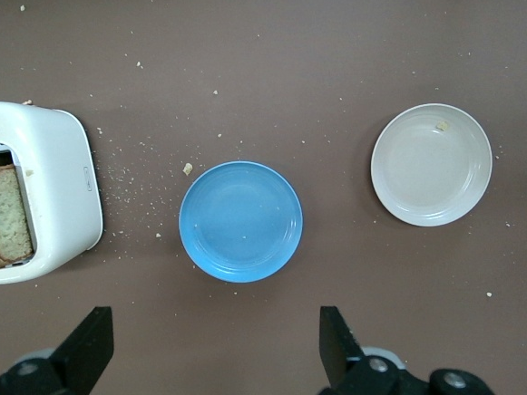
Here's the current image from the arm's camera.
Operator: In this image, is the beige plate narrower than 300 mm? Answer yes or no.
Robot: yes
